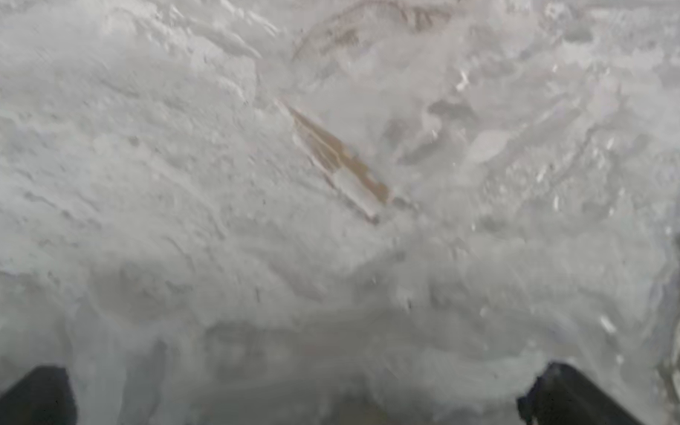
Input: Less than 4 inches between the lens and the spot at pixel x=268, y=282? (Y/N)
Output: N
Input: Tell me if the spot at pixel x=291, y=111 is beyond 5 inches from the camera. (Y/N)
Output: Y
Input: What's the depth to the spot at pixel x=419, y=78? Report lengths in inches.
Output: Roughly 7.1 inches
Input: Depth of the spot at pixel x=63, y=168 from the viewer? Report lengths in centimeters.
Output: Roughly 17.7 centimeters
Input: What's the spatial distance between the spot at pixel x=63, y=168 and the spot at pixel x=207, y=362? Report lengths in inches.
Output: Roughly 3.5 inches
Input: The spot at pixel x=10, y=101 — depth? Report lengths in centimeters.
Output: Roughly 19.2 centimeters
